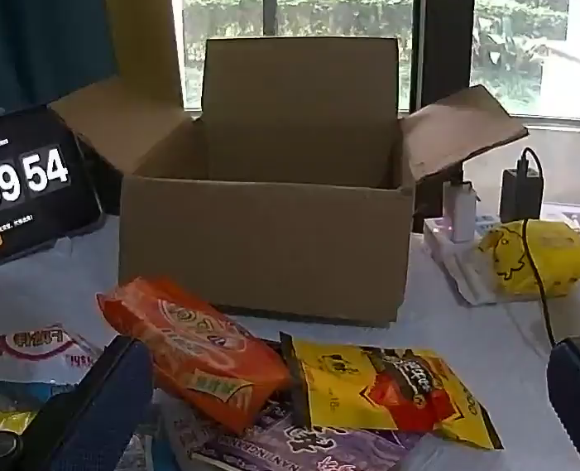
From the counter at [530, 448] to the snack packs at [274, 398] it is 0.188 m.
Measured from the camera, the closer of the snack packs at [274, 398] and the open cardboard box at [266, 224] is the snack packs.
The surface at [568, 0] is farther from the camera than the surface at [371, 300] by 1.320 m.
